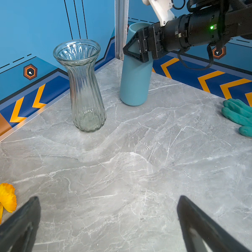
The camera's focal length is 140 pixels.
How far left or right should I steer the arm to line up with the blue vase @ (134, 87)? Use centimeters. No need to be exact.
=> Approximately 8 cm right.
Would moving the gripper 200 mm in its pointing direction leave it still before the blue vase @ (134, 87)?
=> Yes
